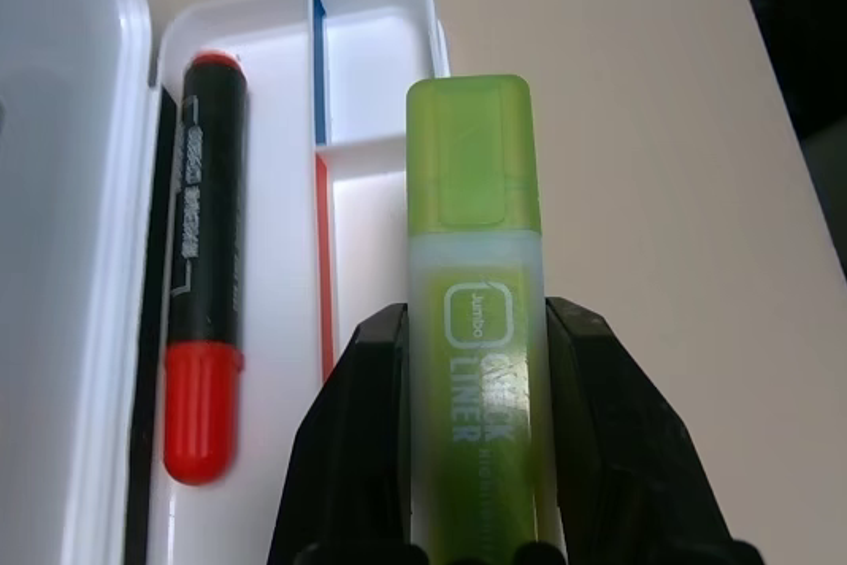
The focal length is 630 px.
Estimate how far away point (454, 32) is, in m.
0.20
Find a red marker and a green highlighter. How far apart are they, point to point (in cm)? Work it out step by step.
Red marker: pixel (203, 361), depth ≈ 15.1 cm
Green highlighter: pixel (482, 465), depth ≈ 9.7 cm
Offset in the image plane ≈ 6.4 cm
Depth offset = 15.1 - 9.7 = 5.4 cm
Total distance = √(offset in the image plane² + depth offset²) = √(6.4² + 5.4²) = 8.4 cm
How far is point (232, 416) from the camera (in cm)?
15.4
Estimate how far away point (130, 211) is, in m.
0.17
